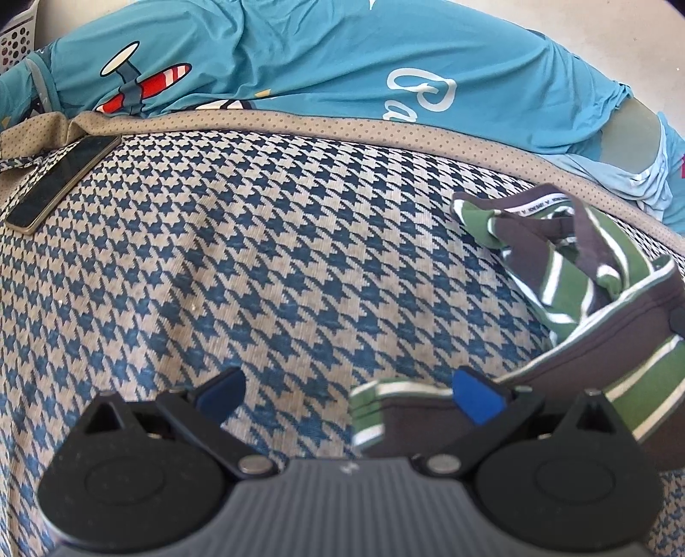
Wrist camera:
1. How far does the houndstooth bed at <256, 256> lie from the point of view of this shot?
21.5 centimetres
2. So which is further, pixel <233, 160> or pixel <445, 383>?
pixel <233, 160>
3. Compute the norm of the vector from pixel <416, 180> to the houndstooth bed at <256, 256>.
16.4 centimetres
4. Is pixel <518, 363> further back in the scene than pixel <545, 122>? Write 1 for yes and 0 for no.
0
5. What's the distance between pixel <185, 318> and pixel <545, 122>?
42.4 centimetres
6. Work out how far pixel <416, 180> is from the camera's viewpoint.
28.0 centimetres
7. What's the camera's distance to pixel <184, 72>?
28.5 centimetres
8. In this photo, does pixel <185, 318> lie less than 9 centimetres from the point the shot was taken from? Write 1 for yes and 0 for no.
0
